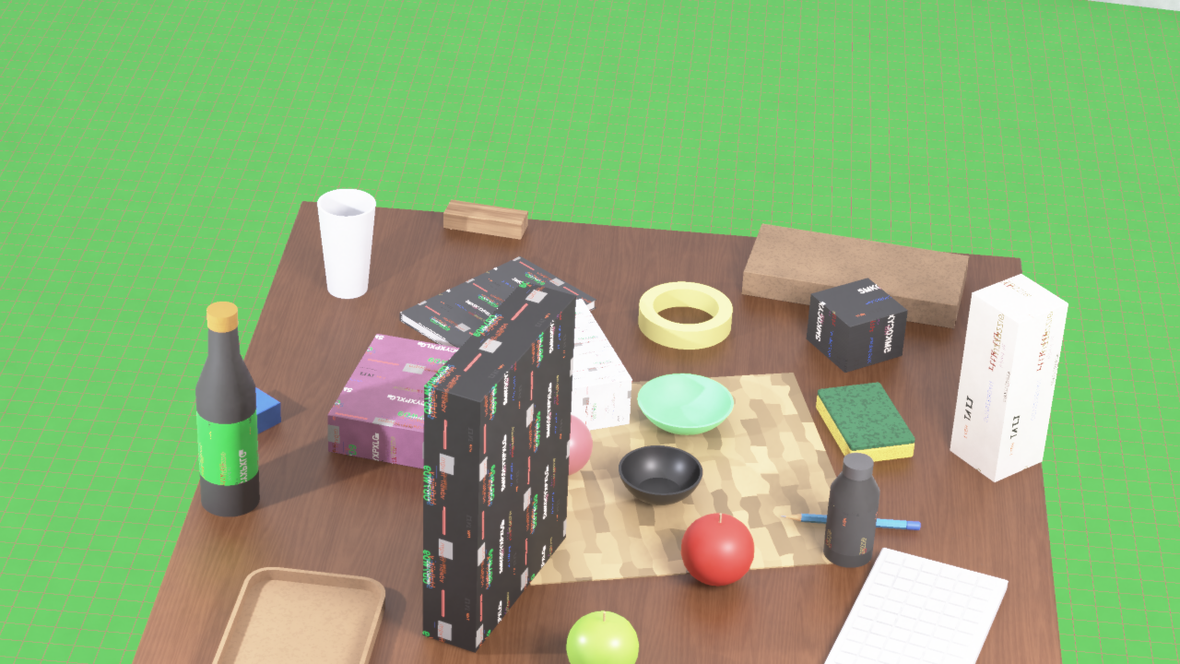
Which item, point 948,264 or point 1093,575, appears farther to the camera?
point 1093,575

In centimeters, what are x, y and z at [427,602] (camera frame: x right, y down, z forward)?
(-15.5, 25.7, 245.4)

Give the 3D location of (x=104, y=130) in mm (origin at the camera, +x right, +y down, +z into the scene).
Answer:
(-896, -372, 4759)

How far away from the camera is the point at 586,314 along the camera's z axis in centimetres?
286.3

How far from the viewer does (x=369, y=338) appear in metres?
2.916

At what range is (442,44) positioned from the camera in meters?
5.110

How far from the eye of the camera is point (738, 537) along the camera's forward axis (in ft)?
8.299

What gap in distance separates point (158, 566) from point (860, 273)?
1214 mm

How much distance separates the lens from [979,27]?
5.275 metres

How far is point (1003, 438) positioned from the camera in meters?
2.702

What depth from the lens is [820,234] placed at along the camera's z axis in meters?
3.089

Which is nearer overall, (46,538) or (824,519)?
(824,519)

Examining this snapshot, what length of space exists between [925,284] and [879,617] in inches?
23.91

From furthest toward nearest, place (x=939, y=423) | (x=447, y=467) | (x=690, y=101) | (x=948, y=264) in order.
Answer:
(x=690, y=101) → (x=948, y=264) → (x=939, y=423) → (x=447, y=467)

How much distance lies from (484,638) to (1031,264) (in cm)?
223.3

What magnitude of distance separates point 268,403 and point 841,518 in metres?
0.631

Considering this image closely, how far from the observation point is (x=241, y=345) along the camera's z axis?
13.687 ft
